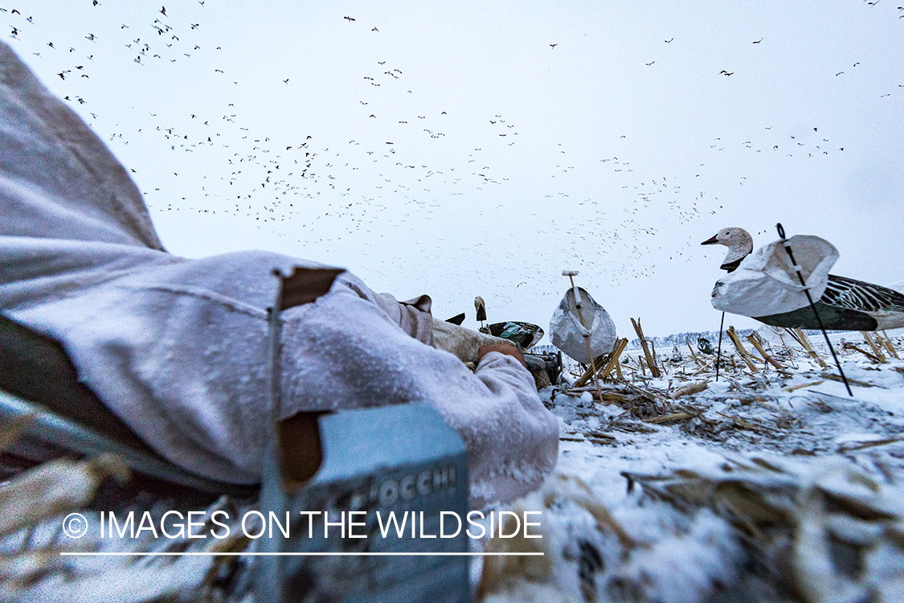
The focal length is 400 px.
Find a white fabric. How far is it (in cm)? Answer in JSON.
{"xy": [776, 277], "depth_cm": 81.0}
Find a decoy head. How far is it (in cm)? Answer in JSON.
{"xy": [733, 244], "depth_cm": 125.6}
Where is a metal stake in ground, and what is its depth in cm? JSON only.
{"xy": [811, 305], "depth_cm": 82.5}
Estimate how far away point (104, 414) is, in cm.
31.8
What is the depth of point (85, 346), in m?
0.303
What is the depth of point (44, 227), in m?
0.345
